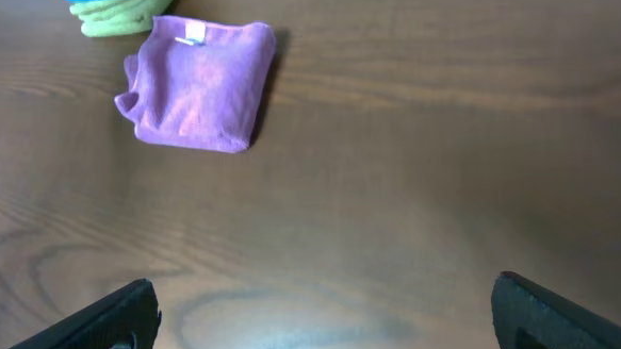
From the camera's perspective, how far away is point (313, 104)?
13.26 inches

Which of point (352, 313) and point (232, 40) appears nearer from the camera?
point (352, 313)

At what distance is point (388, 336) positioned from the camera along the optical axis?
24.0 cm

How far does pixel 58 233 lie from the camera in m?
0.386

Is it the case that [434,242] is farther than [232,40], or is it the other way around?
[232,40]

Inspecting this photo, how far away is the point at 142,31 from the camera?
472 mm

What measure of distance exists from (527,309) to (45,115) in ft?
1.947

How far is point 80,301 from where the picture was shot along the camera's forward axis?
13.41 inches

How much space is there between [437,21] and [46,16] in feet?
2.118

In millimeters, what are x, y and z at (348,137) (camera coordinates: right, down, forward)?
(35, -33, 310)

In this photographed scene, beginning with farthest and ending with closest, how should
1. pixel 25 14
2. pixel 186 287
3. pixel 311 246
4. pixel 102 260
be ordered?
1. pixel 25 14
2. pixel 102 260
3. pixel 186 287
4. pixel 311 246

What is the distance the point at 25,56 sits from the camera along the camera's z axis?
56.6 centimetres

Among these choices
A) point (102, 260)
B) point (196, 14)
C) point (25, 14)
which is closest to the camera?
point (102, 260)

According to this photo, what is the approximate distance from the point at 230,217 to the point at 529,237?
241 mm

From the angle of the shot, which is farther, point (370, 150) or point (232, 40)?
point (232, 40)

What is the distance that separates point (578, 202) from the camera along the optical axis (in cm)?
23.1

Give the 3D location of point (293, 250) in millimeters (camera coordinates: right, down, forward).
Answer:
(-14, 63, 287)

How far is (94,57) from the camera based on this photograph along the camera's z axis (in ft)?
1.632

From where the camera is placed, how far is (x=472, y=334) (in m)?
0.224

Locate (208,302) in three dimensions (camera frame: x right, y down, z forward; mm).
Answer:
(-87, 110, 295)

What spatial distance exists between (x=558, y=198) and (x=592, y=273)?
0.052 meters

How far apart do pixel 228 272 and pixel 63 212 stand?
23.7 cm

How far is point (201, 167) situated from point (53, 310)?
0.676 ft
